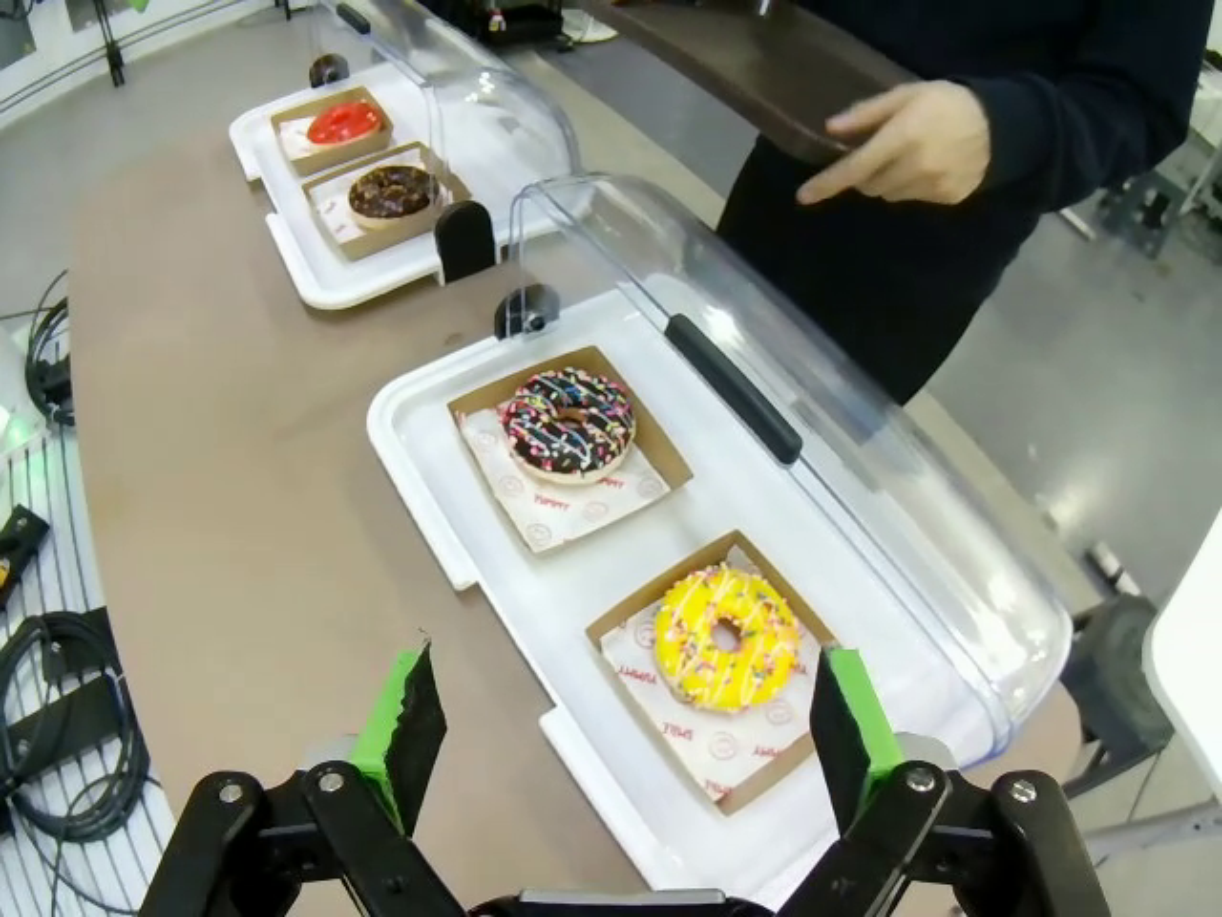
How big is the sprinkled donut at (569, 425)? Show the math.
Actual size ≈ 9.4 cm
Edge pixels: (503, 426), (634, 426)
Apparent size = 634 - 503 = 131 px
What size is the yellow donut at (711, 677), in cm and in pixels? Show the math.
Actual size ≈ 9.0 cm
Edge pixels: (658, 617), (792, 662)
Apparent size = √((792 - 658)² + (662 - 617)²) = 141 px
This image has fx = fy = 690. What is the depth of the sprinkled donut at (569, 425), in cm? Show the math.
Distance = focal length · actual size / apparent size = 690 · 9.4 / 131 = 49.5 cm
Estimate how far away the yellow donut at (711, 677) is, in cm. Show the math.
Distance = focal length · actual size / apparent size = 690 · 9.0 / 141 = 44.0 cm
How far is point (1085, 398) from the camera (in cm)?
190.1
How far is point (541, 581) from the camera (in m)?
0.463
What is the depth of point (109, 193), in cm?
68.2
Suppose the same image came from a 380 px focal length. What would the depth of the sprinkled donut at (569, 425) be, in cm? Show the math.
Distance = focal length · actual size / apparent size = 380 · 9.4 / 131 = 27.3 cm
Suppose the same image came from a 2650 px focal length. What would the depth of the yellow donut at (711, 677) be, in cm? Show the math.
Distance = focal length · actual size / apparent size = 2650 · 9.0 / 141 = 169.1 cm
